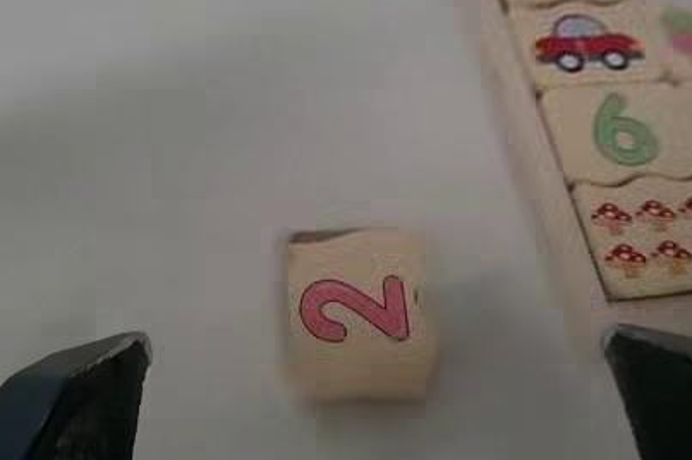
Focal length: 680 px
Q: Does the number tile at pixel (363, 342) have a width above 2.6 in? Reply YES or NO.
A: NO.
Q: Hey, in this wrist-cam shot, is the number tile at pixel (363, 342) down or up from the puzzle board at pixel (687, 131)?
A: Down.
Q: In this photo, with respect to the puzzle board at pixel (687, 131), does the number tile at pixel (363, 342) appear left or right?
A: Left.
